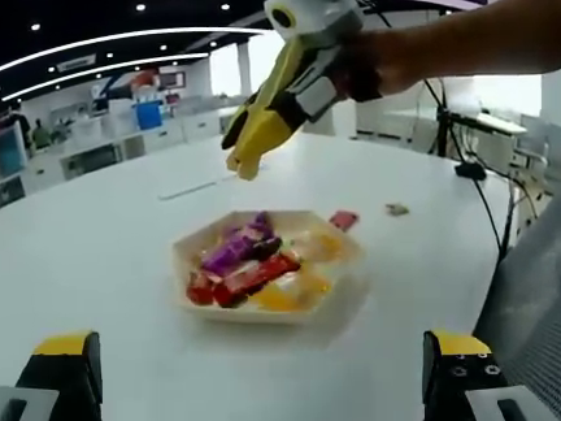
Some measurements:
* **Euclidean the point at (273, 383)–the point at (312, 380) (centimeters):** 3
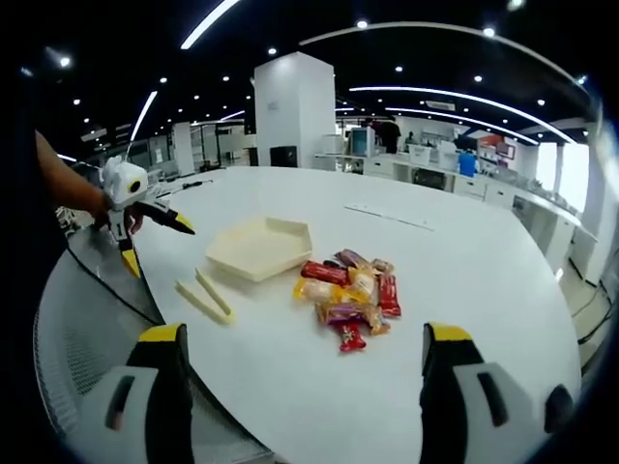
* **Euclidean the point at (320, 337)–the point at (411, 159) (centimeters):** 248
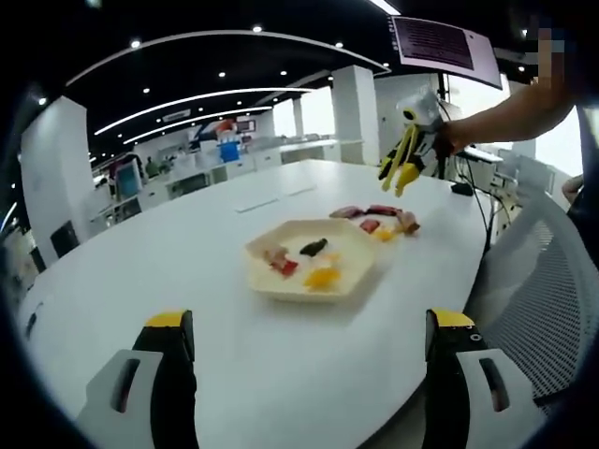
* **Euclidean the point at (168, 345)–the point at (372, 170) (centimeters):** 99
